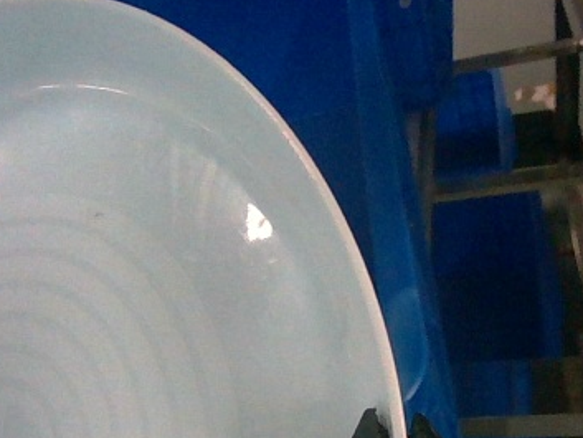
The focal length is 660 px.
the spot at pixel (x=99, y=240) further than 8 cm from cam
yep
Depth to the spot at pixel (x=413, y=250), please. I need it in centimetres. Round it.
25 cm
How far is the spot at pixel (x=413, y=295) located from the tray at (x=42, y=367)? I need it in centimetres. Round it.
13 cm
Which is the closer of the two, the spot at pixel (x=492, y=109) or the tray at (x=42, y=367)?
the tray at (x=42, y=367)
Could you estimate how far the spot at pixel (x=27, y=25) is from the camera? I need it in centimetres. Round it.
13 cm
What is the distance between the camera and the spot at pixel (x=137, y=187)? I need it in centimetres. Round it.
13 cm
